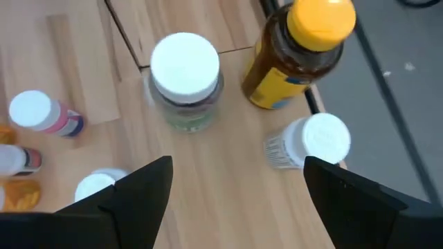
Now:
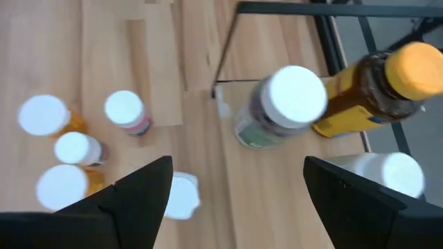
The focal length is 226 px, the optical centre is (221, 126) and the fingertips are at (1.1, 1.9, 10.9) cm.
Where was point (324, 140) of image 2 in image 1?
[266, 113]
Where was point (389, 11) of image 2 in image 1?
out of view
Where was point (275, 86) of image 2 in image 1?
[154, 61]
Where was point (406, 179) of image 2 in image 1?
[330, 140]
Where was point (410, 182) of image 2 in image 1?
[335, 142]
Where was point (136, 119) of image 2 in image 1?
[47, 119]
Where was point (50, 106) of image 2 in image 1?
out of view
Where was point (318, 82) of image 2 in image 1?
[209, 46]
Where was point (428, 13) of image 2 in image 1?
out of view
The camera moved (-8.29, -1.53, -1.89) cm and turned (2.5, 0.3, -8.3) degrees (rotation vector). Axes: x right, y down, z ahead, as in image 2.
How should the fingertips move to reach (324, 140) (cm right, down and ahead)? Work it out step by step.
Match in image 1: (266, 113)
Lens distortion: small
Without the rotation = (266, 113) rotated by (-2.5, -0.3, 8.3) degrees = (265, 129)
Disparity in x = 265 − 324 = -59 px
Pixels from centre = 265 − 221 = 44 px
Depth = (focal length × move right − pixels from centre × move ahead) / disparity = (226 × (-8.29) − 44 × (-1.89)) / (-59) = (-1873.54 − (-83.16)) / (-59) = -1790.38 / (-59) = 30.3 cm
Right of the camera ≈ 13.9 cm
Down from the camera ≈ 2.0 cm
Offset = (right, down, depth) − fingertips = (13.9, 2.0, 30.3) − (1.1, 1.9, 10.9) = (12.8, 0.1, 19.4) cm
Is that point where the fingertips would close? no
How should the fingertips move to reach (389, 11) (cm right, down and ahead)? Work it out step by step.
Match in image 1: out of view, so can't triangulate
Depth ≈ 19.1 cm
Right of the camera ≈ 14.4 cm
Down from the camera ≈ -9.9 cm
Offset = (right, down, depth) − fingertips = (14.4, -9.9, 19.1) − (1.1, 1.9, 10.9) = (13.3, -11.8, 8.2) cm
Is that point where the fingertips would close? no
